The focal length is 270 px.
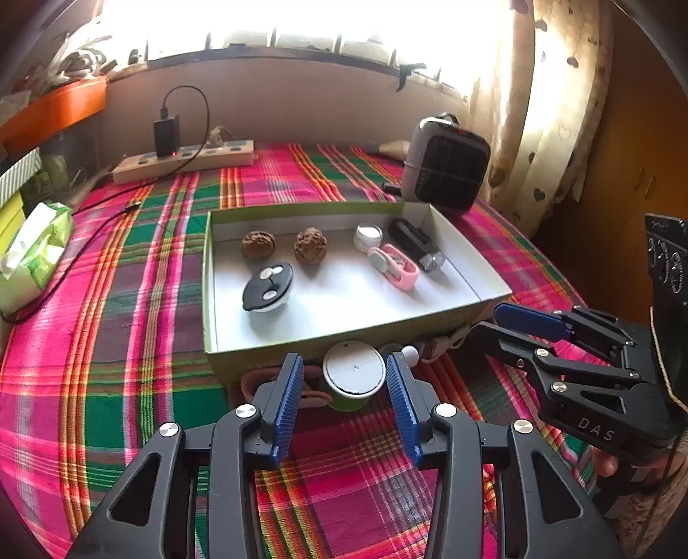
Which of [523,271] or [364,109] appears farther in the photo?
[364,109]

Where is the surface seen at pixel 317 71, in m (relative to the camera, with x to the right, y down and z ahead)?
(-0.055, -0.466, 0.412)

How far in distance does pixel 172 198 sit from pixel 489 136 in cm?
63.9

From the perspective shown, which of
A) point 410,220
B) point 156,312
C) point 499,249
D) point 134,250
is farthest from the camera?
point 499,249

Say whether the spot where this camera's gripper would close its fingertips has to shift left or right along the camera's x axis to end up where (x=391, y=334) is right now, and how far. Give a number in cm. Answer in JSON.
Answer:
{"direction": "right", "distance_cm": 3.0}

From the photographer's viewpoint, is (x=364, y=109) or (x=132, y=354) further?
(x=364, y=109)

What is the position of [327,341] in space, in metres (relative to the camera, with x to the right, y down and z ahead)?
(-0.009, 0.026, 0.141)

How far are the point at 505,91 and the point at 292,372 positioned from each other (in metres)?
0.61

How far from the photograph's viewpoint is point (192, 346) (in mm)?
154

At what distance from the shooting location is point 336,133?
52.5cm

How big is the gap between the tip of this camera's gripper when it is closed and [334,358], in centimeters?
0.8

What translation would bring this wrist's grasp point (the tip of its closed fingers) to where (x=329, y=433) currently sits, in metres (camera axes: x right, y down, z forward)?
(-0.008, 0.046, 0.006)

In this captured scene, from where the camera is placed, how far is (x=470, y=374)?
0.18m

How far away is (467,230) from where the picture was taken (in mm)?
350

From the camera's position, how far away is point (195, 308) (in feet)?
0.58

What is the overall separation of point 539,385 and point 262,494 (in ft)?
0.49

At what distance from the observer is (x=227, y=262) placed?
0.691 ft

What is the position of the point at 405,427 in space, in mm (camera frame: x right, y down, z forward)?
(20, 43, 76)

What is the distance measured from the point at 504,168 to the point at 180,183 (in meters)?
0.60

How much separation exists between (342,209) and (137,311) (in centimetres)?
20.8

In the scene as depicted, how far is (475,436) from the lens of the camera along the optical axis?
6.1cm

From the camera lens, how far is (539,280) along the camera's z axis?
11.95 inches

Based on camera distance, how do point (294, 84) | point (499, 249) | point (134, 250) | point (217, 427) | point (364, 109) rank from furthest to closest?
1. point (364, 109)
2. point (294, 84)
3. point (499, 249)
4. point (134, 250)
5. point (217, 427)

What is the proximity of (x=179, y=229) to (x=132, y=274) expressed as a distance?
73 millimetres

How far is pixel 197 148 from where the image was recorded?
0.35 metres

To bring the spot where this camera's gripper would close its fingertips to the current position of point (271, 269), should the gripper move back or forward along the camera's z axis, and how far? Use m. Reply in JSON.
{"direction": "forward", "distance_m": 0.053}
